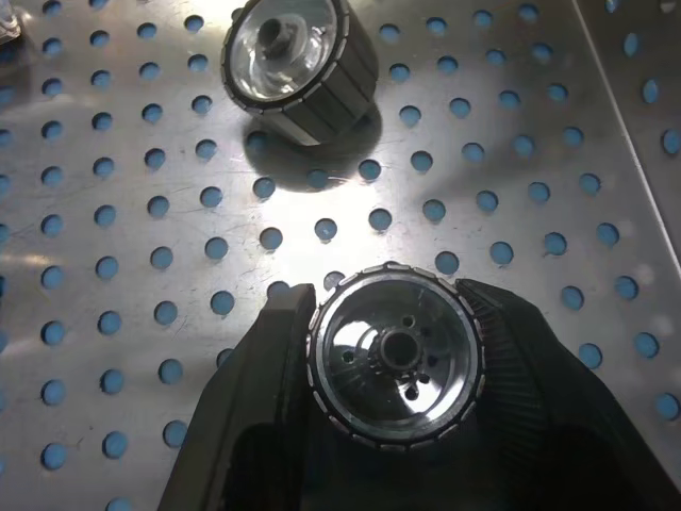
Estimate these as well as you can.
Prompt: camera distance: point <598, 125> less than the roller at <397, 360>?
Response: No

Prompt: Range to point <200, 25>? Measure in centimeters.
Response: ~13.5cm

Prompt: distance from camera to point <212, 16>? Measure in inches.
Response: ~5.4in

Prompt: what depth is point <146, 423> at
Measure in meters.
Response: ~0.106m

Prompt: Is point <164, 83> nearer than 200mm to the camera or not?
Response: Yes

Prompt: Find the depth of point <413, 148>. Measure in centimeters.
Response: ~12.1cm

